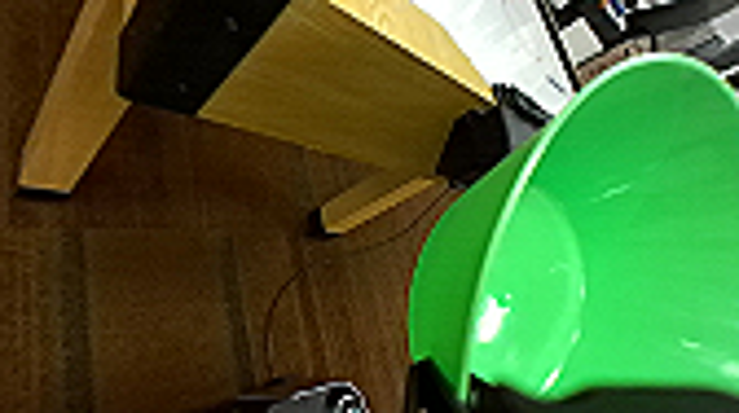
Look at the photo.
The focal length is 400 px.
The estimated depth of the green bowl at <622, 230> from the camera is 187 mm.
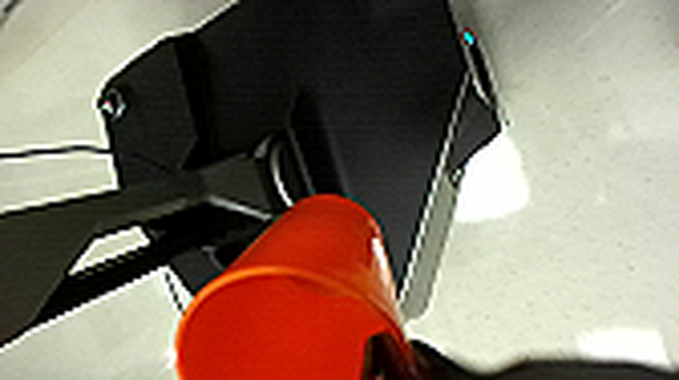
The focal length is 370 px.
The estimated depth of the orange bowl at <293, 293> from the camera is 174 mm.
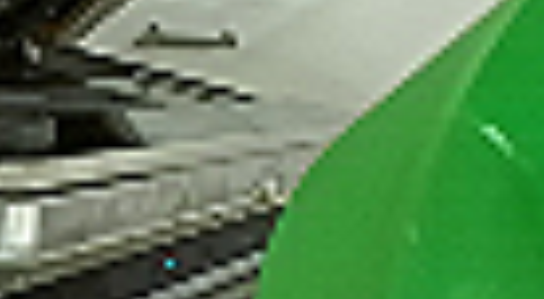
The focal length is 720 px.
The estimated depth of pixel <201, 224> from the camera is 468 mm.
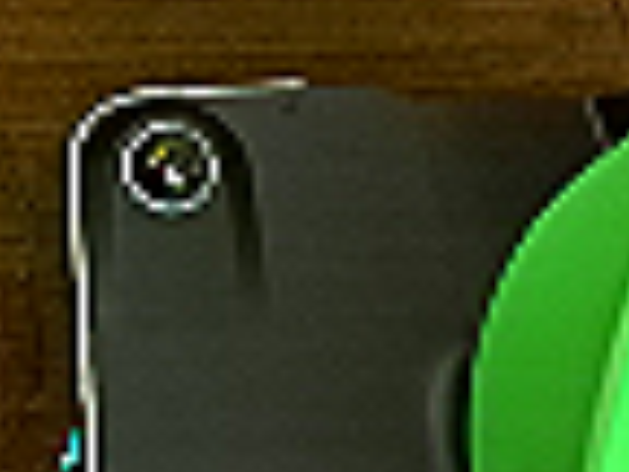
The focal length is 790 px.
The estimated depth of pixel <310, 458> from the camera is 456 mm.
